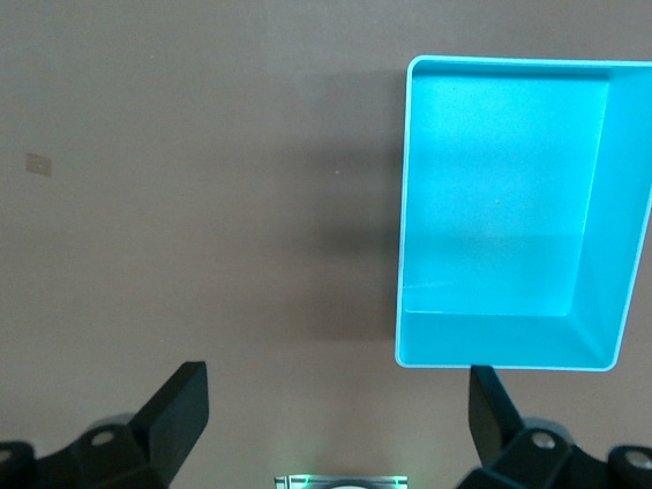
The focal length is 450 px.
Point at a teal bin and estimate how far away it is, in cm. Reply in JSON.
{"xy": [534, 155], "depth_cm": 51.1}
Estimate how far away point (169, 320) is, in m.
0.581
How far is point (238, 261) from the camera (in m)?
0.555
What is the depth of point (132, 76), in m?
0.490
